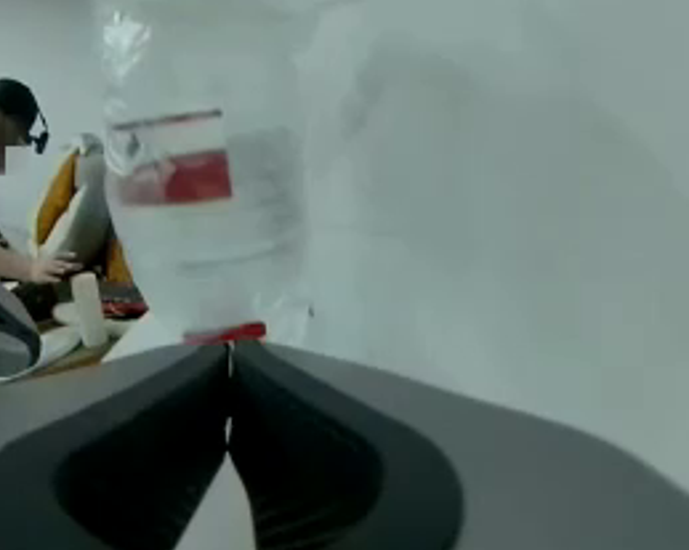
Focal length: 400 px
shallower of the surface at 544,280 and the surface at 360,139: surface at 544,280
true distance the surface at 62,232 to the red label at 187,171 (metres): 1.932
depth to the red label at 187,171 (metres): 0.421
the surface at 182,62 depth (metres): 0.372
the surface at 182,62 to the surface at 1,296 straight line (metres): 0.309
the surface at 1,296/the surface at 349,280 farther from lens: surface at 349,280
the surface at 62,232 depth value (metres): 1.830
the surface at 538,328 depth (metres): 0.494
